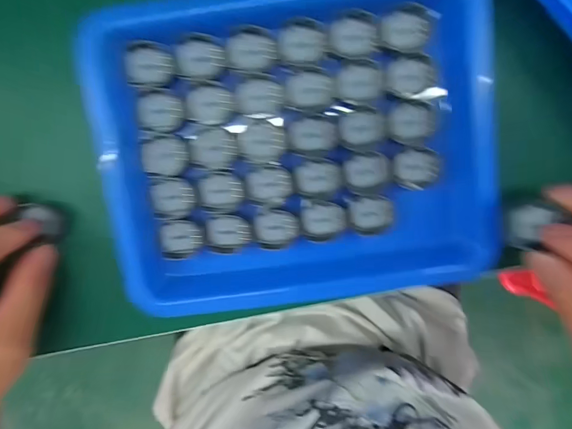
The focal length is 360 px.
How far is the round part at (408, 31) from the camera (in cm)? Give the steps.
Edge pixels: (379, 27), (431, 27)
True size ≈ 3.0 cm
Size in pixels = 431 - 379 = 52 px
Distance from the camera = focal length * true size / size in pixels = 360 * 3.0 / 52 = 20.8 cm
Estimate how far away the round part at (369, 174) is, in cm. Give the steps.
Edge pixels: (343, 174), (390, 174)
True size ≈ 2.8 cm
Size in pixels = 390 - 343 = 47 px
Distance from the camera = focal length * true size / size in pixels = 360 * 2.8 / 47 = 21.4 cm
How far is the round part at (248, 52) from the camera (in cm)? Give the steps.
Edge pixels: (226, 49), (276, 49)
True size ≈ 2.9 cm
Size in pixels = 276 - 226 = 50 px
Distance from the camera = focal length * true size / size in pixels = 360 * 2.9 / 50 = 20.9 cm
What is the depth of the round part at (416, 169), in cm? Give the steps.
Edge pixels: (392, 169), (440, 169)
True size ≈ 2.9 cm
Size in pixels = 440 - 392 = 48 px
Distance from the camera = focal length * true size / size in pixels = 360 * 2.9 / 48 = 21.8 cm
